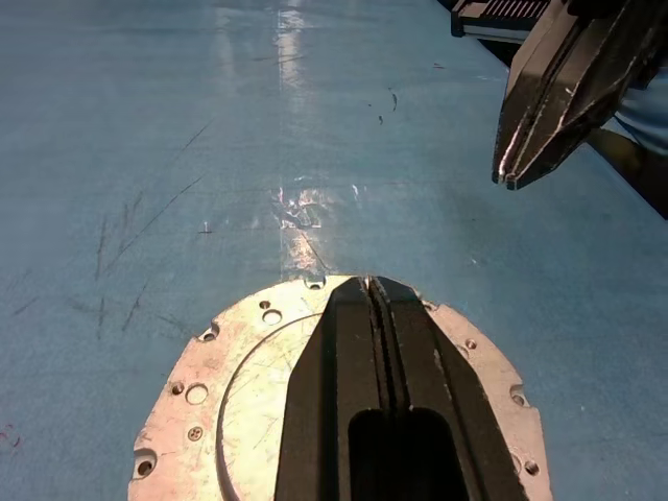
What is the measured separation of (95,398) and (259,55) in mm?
316

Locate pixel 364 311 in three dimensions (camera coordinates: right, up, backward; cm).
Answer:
(0.6, -1.1, -8.0)

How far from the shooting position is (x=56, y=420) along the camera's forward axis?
13.4 centimetres

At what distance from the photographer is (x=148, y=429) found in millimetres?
98

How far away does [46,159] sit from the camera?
0.796 ft

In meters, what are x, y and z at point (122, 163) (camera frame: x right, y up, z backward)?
(-0.124, 0.054, -0.240)

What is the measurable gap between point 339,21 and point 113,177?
311 millimetres

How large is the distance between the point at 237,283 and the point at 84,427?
7.4 cm

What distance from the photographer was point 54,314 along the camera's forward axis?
0.16m

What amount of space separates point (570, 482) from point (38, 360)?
0.598ft

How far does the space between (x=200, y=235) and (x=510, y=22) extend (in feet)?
0.52

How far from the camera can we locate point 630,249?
191 mm

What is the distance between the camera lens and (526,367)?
148mm

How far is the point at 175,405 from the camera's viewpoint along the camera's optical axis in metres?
0.10

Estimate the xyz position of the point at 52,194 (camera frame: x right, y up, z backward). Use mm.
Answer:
(-150, 33, -218)

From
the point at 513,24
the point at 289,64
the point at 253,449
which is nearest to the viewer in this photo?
the point at 253,449

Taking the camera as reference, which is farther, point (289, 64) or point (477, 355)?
point (289, 64)

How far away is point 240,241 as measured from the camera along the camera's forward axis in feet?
0.64

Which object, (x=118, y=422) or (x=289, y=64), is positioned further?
(x=289, y=64)

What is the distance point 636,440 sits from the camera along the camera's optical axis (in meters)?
0.13

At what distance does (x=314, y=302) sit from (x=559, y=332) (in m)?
0.10

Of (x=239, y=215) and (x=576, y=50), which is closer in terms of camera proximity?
(x=576, y=50)

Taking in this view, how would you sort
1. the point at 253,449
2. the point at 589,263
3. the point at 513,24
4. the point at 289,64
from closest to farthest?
the point at 253,449 → the point at 513,24 → the point at 589,263 → the point at 289,64
